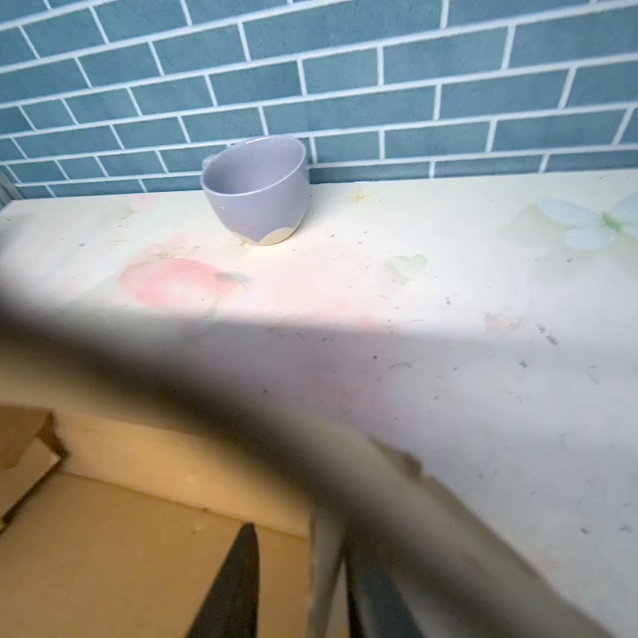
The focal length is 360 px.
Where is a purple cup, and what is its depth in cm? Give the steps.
Pixel: (253, 178)
Edges: (251, 140), (260, 245)
Size in pixels = √((260 - 251)² + (245 - 140)²) = 105 px
True size ≈ 12.6 cm
Distance from the camera = focal length × true size / size in pixels = 360 × 12.6 / 105 = 43.2 cm
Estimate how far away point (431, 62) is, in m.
0.387
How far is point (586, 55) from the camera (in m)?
0.352
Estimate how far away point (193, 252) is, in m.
0.449
